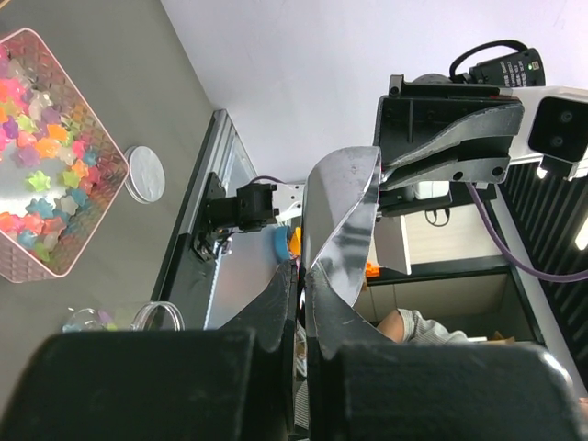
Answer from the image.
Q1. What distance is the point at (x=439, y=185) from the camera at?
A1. 59.7 cm

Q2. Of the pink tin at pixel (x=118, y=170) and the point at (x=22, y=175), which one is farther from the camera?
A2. The pink tin at pixel (x=118, y=170)

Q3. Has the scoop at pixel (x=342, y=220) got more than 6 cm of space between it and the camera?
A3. Yes

